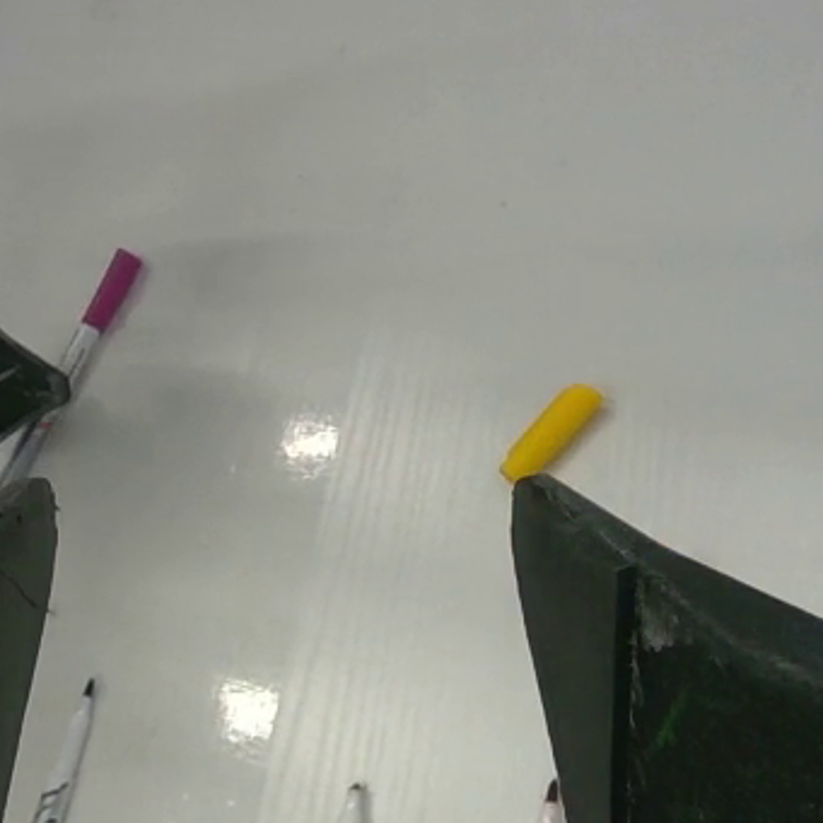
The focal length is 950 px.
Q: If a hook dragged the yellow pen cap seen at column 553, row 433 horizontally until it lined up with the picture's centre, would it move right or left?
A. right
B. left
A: B.
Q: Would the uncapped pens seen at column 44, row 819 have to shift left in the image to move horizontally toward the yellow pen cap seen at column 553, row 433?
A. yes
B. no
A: B.
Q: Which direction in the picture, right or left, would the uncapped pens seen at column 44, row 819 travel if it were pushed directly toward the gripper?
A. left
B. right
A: B.
